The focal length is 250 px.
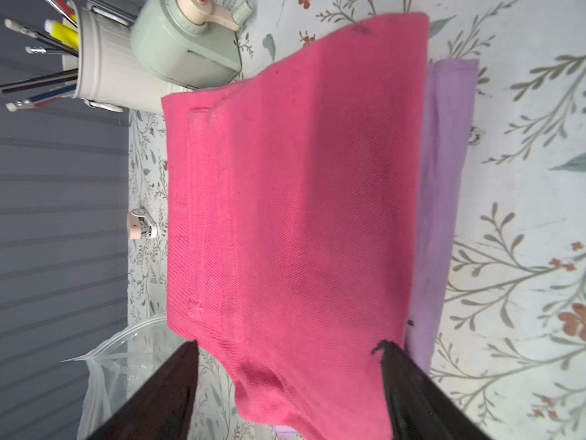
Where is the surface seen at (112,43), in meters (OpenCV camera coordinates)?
(-0.203, -0.185, 0.271)

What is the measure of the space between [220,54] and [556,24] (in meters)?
0.24

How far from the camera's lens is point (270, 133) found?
16.3 centimetres

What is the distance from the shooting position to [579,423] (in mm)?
130

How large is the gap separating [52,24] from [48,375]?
0.64 meters

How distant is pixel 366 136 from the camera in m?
0.12

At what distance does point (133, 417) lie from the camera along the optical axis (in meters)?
0.06

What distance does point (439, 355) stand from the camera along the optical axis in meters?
0.17

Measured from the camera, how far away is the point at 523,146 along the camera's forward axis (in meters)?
0.13

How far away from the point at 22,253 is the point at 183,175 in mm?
437

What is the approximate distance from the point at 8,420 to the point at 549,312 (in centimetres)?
86.4

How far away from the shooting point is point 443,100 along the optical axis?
13.6 cm

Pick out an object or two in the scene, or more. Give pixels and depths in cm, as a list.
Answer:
- pink trousers (293,191): 15.2 cm

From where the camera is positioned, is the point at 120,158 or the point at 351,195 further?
the point at 120,158

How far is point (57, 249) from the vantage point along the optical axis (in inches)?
18.97

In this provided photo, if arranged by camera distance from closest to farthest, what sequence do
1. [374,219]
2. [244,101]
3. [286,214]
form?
[374,219] → [286,214] → [244,101]

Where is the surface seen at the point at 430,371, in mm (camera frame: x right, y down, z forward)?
(95, 98, 173)

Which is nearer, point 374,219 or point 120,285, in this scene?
point 374,219
